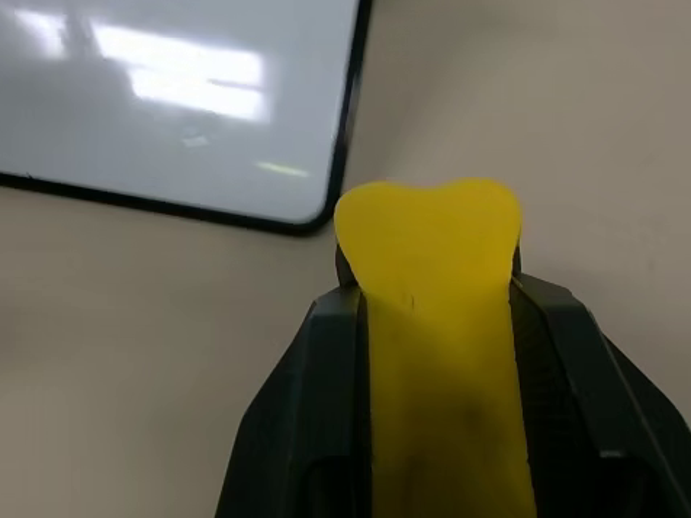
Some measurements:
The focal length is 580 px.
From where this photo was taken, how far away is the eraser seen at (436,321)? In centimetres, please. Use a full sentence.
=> The range from the camera to the eraser seen at (436,321) is 8.9 centimeters.
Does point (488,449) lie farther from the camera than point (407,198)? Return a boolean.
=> false
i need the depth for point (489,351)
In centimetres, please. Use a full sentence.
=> The estimated depth of point (489,351) from the camera is 8.7 centimeters.
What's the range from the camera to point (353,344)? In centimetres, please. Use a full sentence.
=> From the viewpoint of this photo, point (353,344) is 7.4 centimeters away.
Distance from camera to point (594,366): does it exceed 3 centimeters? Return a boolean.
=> true
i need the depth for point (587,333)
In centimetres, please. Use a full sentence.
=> In camera coordinates, point (587,333) has a depth of 7.3 centimeters.
